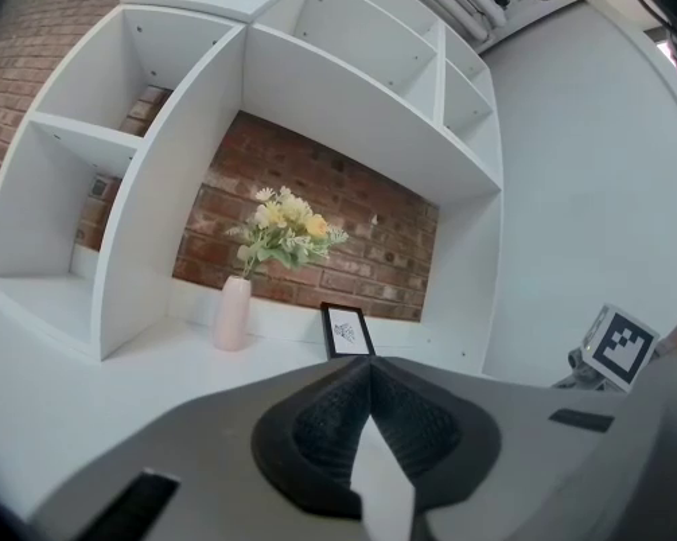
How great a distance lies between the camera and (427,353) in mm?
562

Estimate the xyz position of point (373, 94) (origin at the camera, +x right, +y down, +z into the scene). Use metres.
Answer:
(0.054, -0.315, 0.284)

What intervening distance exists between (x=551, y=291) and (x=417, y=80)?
80.6cm

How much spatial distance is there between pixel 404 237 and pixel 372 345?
1.338 feet

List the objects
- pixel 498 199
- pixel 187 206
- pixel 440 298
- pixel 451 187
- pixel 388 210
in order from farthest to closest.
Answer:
pixel 388 210
pixel 440 298
pixel 451 187
pixel 498 199
pixel 187 206

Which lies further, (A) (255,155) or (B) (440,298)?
(B) (440,298)

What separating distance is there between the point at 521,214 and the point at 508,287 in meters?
0.31

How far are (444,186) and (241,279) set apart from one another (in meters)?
0.57

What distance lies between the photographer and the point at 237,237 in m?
0.49

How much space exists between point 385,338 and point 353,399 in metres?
0.51

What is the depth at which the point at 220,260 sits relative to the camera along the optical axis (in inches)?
18.63

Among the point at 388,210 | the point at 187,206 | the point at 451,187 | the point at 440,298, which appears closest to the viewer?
the point at 187,206

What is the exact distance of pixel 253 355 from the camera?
1.095 ft

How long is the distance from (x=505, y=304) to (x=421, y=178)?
584 mm

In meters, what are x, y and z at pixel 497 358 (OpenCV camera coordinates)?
(0.589, 0.353, 0.606)

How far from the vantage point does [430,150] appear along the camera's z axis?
1.271ft

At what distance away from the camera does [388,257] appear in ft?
2.18

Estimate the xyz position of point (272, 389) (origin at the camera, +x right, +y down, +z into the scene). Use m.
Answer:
(-0.025, 0.044, 0.070)

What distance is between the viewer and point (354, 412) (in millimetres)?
85

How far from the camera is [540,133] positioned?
1.666ft

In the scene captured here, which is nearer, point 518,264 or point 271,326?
point 271,326

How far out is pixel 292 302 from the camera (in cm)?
55.1

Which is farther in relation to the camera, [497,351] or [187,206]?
[497,351]
